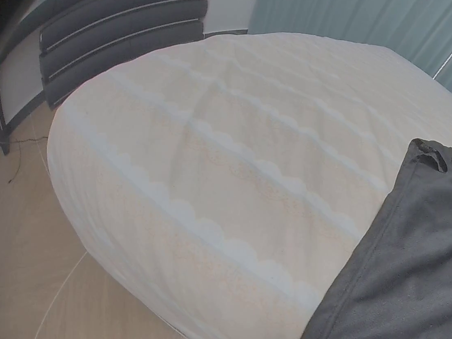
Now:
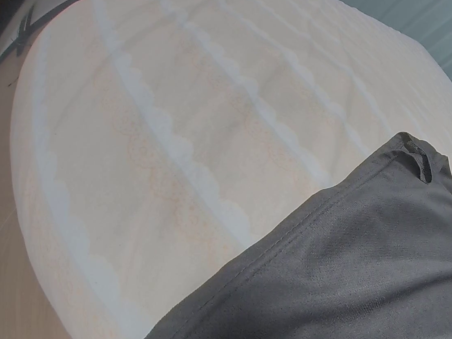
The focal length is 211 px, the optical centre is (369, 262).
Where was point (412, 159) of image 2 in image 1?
[430, 157]
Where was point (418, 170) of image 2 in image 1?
[436, 164]
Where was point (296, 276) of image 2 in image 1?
[395, 248]
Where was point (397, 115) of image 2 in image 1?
[404, 125]
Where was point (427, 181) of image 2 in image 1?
[444, 170]
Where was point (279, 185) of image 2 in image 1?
[362, 196]
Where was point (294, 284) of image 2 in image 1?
[396, 253]
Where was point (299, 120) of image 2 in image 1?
[352, 151]
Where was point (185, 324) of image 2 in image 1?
[344, 287]
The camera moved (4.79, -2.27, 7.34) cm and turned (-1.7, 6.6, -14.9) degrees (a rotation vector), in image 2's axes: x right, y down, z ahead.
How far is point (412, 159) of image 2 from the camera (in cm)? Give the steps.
Same point in image 1: (430, 157)
Lens distortion: too large to triangulate
Depth ≈ 24.4 cm
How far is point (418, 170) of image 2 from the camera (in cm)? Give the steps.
Same point in image 1: (436, 164)
Lens distortion: too large to triangulate
Depth ≈ 24.8 cm
